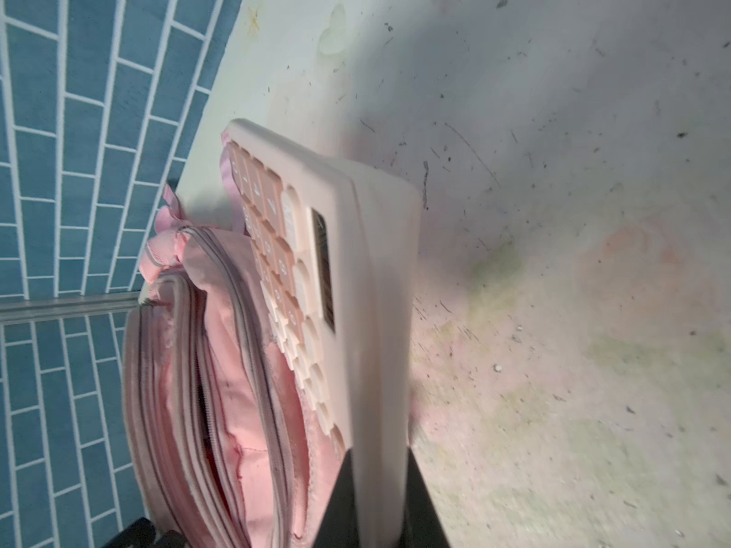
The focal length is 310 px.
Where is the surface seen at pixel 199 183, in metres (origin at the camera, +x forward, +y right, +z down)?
(0.451, -0.234, -0.119)

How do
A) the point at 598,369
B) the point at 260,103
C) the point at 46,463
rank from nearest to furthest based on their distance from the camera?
the point at 598,369
the point at 260,103
the point at 46,463

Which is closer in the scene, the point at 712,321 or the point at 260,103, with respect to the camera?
the point at 712,321

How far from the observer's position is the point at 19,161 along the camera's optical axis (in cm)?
42.5

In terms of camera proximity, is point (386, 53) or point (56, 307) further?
point (56, 307)

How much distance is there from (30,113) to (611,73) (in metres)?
0.57

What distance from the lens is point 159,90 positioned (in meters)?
0.42

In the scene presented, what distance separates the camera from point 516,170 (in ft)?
0.53

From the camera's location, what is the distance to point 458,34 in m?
0.18

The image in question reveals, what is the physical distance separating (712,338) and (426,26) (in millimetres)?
209

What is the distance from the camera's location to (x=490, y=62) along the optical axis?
6.66 inches

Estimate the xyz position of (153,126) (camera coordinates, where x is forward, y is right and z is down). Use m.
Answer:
(0.456, -0.300, -0.194)

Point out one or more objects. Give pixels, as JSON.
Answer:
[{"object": "cream calculator", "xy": [371, 284]}]

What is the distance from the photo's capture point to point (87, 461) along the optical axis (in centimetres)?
60.2

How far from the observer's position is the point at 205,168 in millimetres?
436

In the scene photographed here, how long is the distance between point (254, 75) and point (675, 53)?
0.34 m

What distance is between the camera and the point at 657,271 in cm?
12.5

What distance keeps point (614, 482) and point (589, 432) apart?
22mm
